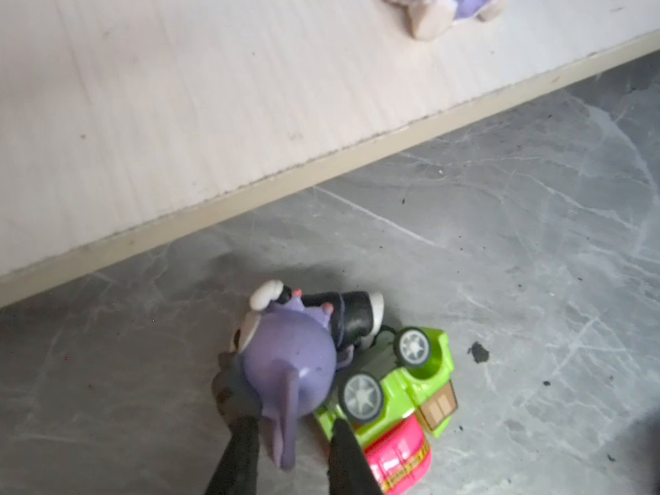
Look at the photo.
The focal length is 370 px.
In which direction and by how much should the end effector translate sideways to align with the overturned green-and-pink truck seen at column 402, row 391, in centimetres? right 3 centimetres
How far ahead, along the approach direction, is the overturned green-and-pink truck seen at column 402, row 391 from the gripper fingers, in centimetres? about 2 centimetres
